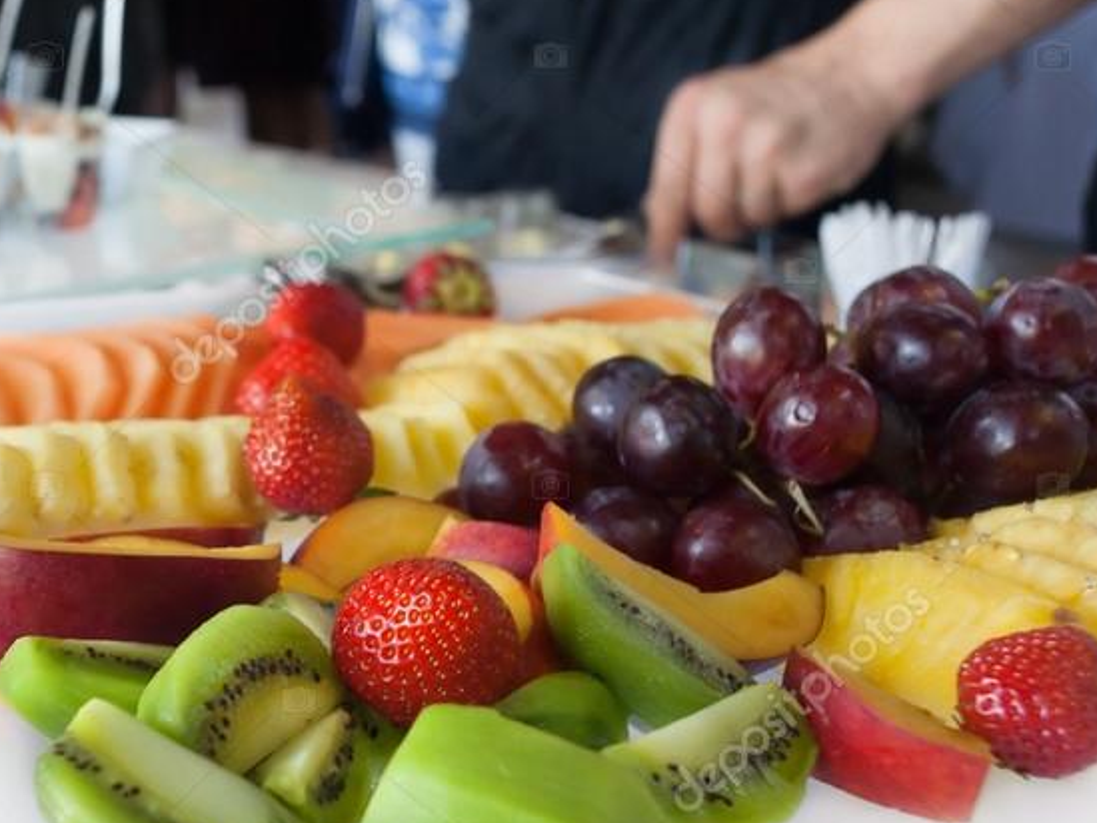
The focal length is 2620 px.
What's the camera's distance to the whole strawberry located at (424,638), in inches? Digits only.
19.5

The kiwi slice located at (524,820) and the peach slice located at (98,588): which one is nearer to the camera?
kiwi slice

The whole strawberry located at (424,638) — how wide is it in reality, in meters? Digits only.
0.037

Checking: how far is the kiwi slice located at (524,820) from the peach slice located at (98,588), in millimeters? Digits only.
112

